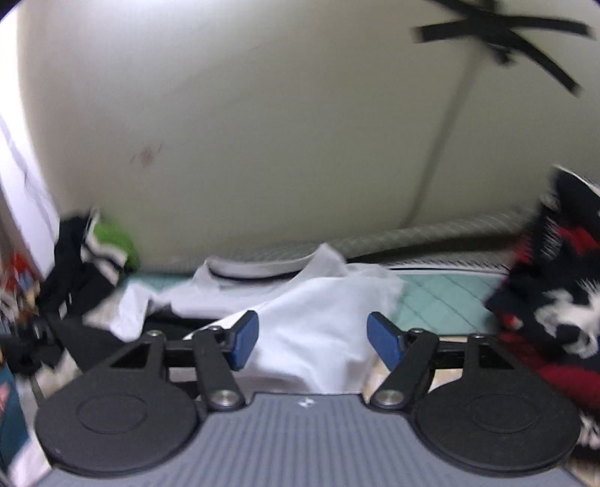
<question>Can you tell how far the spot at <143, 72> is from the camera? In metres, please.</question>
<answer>0.290 m</answer>
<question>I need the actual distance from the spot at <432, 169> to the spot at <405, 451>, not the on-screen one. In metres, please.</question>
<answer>0.289 m</answer>
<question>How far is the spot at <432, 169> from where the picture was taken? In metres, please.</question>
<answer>0.271 m</answer>
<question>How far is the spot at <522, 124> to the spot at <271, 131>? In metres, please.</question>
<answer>0.290 m</answer>
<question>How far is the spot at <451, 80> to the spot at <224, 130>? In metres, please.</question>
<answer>0.273 m</answer>
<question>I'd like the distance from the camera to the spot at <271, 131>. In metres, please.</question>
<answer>0.301 m</answer>
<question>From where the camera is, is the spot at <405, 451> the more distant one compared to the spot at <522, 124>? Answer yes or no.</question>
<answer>no</answer>
